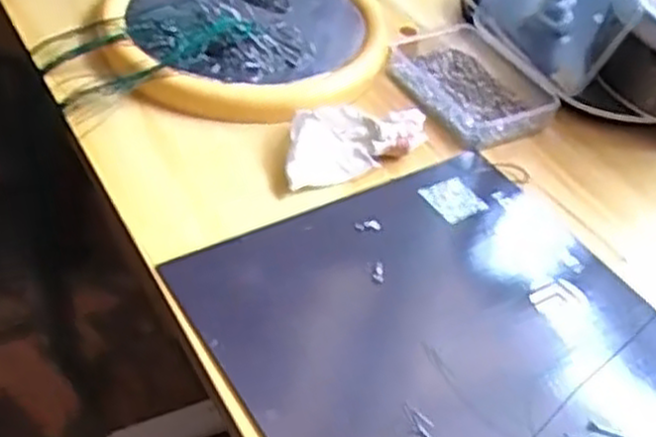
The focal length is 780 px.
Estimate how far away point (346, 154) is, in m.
0.42
